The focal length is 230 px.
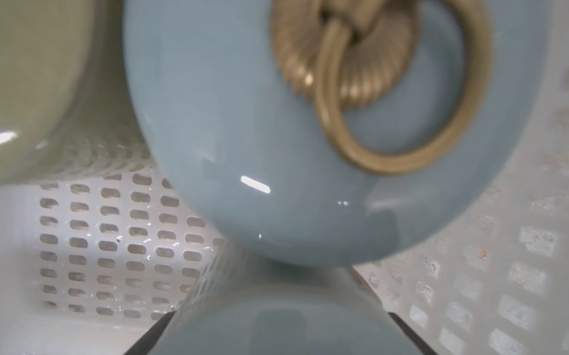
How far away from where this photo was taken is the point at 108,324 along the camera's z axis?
0.449ft

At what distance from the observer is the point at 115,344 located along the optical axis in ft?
0.454

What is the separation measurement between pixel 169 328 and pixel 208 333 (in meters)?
0.012

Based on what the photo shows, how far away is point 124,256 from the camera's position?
134 mm

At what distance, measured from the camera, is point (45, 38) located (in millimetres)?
45

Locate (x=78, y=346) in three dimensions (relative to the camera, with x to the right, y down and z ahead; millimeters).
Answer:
(-129, 99, 136)

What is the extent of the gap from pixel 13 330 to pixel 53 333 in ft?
0.077

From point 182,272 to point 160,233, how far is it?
1.03 inches

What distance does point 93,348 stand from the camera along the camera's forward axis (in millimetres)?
137

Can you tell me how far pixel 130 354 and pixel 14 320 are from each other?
153 millimetres

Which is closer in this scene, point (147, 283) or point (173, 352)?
point (173, 352)

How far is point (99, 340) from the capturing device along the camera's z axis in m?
0.137

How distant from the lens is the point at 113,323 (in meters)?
0.137

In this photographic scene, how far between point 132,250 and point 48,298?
5.9 centimetres

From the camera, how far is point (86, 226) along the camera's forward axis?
0.428 feet

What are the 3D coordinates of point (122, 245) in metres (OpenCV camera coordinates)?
(-0.096, 0.038, 0.133)

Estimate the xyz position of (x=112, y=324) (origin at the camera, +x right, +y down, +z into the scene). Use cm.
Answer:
(-10.8, 8.5, 13.7)

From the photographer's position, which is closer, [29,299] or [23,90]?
[23,90]

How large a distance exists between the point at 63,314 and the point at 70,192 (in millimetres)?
72

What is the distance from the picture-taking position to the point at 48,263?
0.429ft

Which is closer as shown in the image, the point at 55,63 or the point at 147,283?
the point at 55,63
